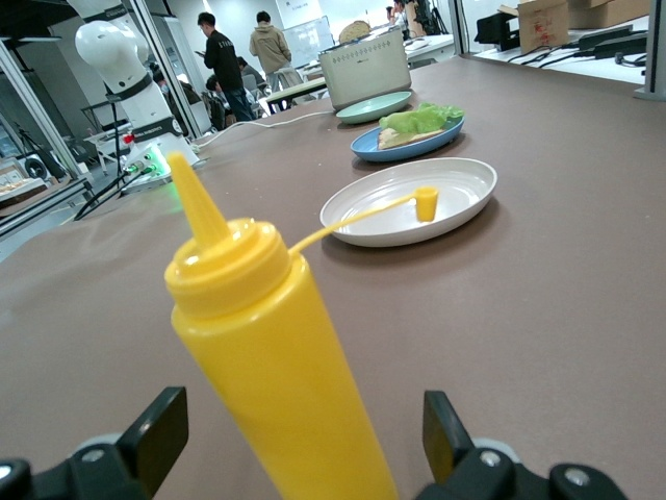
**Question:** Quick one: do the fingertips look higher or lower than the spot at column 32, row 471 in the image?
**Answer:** Higher

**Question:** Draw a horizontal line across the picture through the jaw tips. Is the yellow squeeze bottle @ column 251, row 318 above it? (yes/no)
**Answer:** Yes

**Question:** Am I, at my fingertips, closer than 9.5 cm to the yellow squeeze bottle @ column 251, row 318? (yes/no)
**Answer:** Yes

